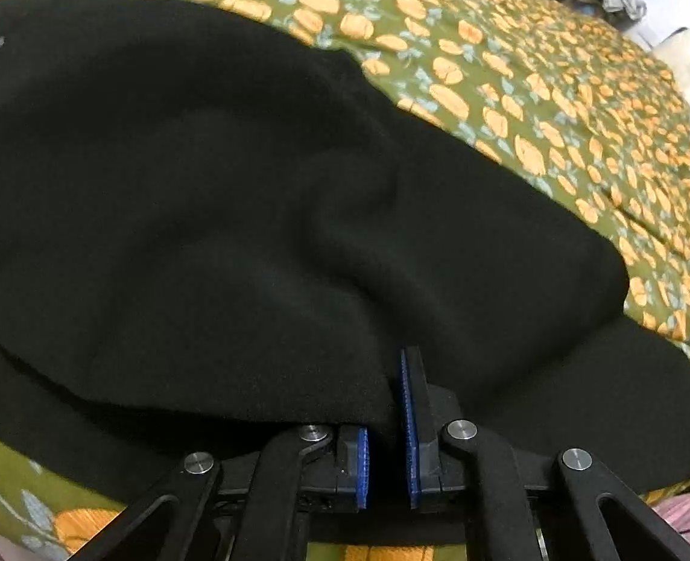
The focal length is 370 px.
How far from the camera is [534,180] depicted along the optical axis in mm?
314

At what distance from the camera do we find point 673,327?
1.048 feet

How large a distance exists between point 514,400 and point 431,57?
326 mm

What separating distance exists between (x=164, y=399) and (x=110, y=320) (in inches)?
1.44

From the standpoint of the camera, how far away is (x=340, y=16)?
29.2cm

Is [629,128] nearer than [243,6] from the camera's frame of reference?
No

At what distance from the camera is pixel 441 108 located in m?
0.287

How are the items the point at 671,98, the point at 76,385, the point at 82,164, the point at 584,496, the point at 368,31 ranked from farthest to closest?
the point at 671,98 > the point at 368,31 > the point at 82,164 > the point at 76,385 > the point at 584,496

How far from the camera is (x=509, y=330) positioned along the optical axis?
0.162m

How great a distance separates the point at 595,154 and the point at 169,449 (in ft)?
1.870

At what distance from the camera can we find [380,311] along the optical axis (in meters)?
0.146

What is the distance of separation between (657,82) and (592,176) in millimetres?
1059

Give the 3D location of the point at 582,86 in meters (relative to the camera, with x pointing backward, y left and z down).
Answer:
(-0.587, -0.493, -0.408)

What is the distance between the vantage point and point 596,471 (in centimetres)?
5.9

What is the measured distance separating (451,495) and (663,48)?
1982 millimetres

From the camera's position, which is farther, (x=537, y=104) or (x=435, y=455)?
(x=537, y=104)

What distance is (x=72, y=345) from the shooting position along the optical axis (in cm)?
10.4

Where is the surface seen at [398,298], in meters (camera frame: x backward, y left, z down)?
(-0.147, -0.021, 0.007)

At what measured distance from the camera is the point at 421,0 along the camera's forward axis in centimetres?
35.5

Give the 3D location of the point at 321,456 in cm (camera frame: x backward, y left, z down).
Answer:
(-8.0, 0.6, 4.1)

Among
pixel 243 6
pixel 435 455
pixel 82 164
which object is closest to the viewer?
pixel 435 455

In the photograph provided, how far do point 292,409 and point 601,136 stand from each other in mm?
604

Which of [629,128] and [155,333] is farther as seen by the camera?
[629,128]
